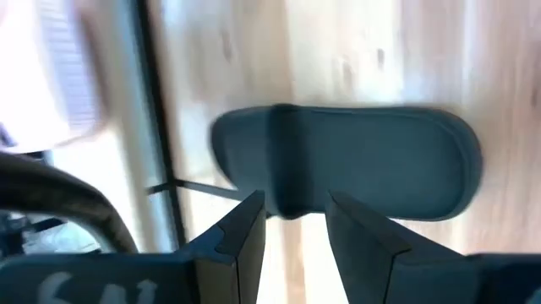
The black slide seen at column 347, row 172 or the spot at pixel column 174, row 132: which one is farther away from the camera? the spot at pixel column 174, row 132
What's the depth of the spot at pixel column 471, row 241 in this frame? 18.6 centimeters
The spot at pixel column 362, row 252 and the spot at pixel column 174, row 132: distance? 36.8 centimeters
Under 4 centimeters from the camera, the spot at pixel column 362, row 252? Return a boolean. false
